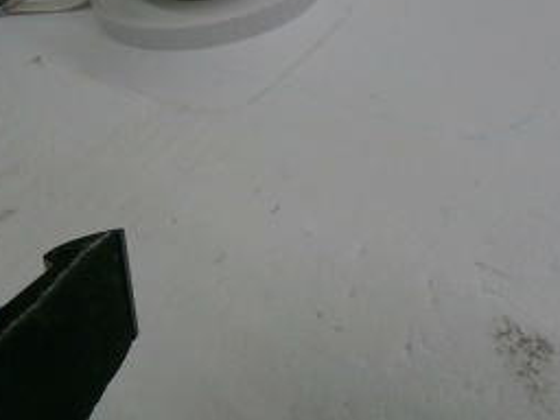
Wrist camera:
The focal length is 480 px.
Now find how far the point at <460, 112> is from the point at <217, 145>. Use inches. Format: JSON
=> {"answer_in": 4.7}
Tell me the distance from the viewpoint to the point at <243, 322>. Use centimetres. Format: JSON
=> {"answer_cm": 16.9}
